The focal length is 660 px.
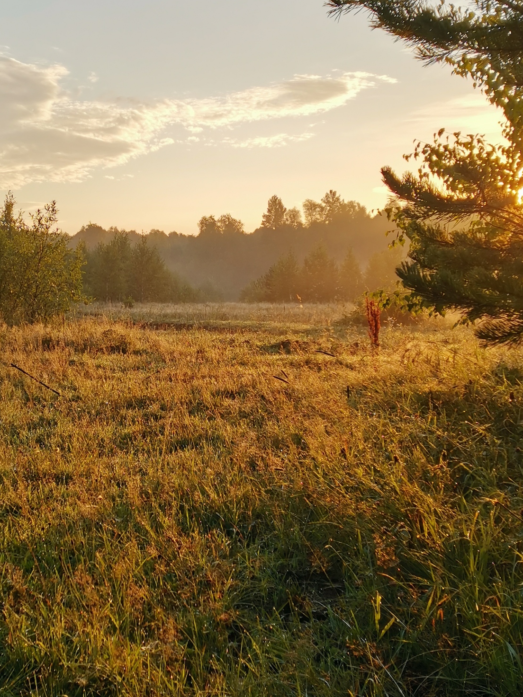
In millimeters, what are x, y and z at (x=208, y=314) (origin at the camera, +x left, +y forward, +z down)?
(2892, 34543, -1838)

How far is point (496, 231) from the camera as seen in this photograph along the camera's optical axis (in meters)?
5.58

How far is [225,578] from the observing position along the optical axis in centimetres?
387

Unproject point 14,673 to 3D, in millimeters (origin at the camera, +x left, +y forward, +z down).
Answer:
(1169, 3102, 1524)

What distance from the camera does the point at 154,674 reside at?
2.95m

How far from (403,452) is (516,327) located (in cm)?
137

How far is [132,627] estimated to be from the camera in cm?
340

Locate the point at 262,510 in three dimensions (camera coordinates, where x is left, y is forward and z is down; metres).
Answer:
(0.01, 4.78, 1.14)

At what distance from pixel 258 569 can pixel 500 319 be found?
118 inches

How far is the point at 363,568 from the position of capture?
12.7ft

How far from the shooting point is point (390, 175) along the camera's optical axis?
5.49 metres

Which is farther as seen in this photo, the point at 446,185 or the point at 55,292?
the point at 55,292

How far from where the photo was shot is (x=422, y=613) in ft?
11.3

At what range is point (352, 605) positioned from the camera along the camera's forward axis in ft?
12.1

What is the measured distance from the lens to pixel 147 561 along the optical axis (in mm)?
4023

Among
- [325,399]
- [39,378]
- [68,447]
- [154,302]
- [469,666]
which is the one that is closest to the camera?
[469,666]

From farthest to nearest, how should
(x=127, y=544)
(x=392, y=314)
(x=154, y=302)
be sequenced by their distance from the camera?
1. (x=154, y=302)
2. (x=392, y=314)
3. (x=127, y=544)

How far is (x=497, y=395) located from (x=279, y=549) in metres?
3.21

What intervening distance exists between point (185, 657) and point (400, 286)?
516cm

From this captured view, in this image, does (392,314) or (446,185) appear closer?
(446,185)

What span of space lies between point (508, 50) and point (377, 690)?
156 inches

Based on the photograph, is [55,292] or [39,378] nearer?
[39,378]

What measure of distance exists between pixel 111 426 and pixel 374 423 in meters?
2.86
